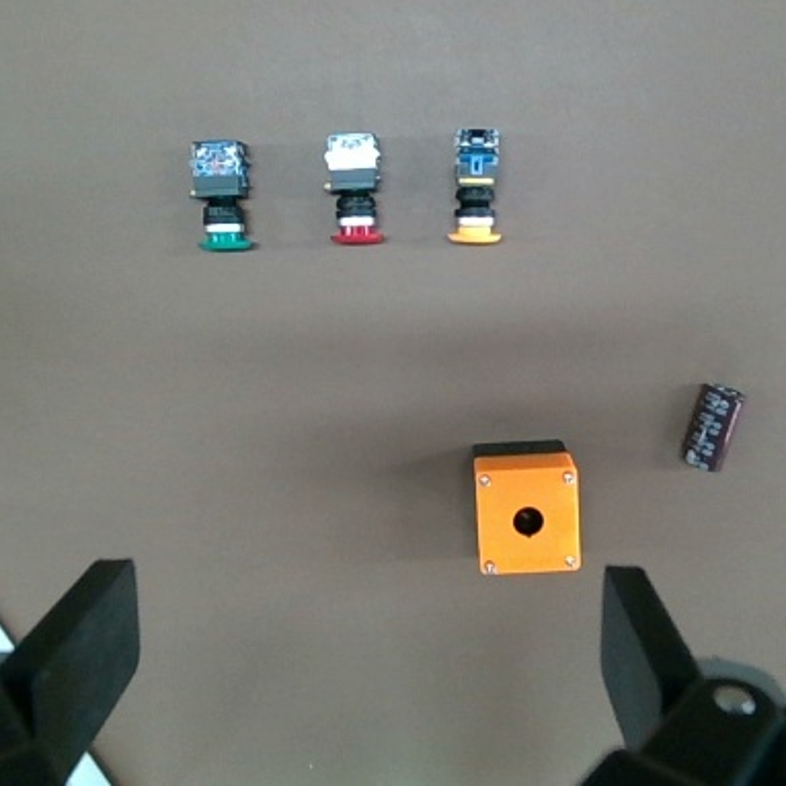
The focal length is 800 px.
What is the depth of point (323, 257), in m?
0.604
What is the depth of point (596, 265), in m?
0.601
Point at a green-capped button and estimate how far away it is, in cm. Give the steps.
Location: (220, 191)
Edge pixels: (219, 140), (222, 250)
Apparent span = sqrt((222 - 219)**2 + (250 - 140)**2) = 110 px
Real span ~ 7.9 cm
Distance = focal length * real span / apparent span = 800 * 7.9 / 110 = 57.5 cm
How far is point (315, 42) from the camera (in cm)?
58.0
